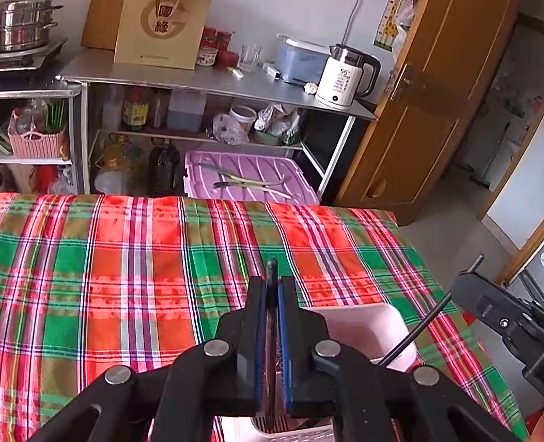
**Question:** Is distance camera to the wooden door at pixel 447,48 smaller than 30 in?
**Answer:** no

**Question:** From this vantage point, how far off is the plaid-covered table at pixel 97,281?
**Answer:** approximately 35.6 cm

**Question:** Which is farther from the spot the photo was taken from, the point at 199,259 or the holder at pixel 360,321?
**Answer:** the point at 199,259

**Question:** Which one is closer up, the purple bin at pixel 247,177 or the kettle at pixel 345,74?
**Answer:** the kettle

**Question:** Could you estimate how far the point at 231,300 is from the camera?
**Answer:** approximately 40.2 cm

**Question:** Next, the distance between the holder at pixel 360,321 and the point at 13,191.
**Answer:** approximately 152.1 cm

